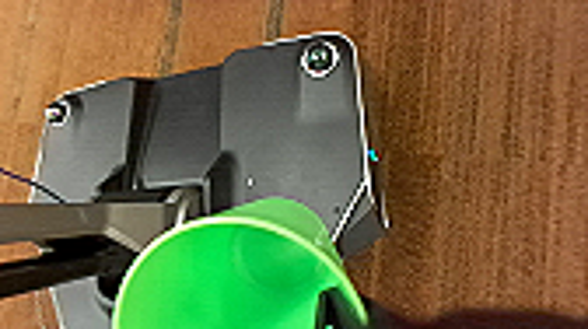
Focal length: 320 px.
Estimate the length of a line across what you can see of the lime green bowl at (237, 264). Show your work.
Real size ≈ 8.8 cm
Opposite edges: (134, 264), (341, 264)
Size in pixels = 341 - 134 = 207 px
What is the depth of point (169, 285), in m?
0.15
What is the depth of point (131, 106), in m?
0.58
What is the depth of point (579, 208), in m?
0.60
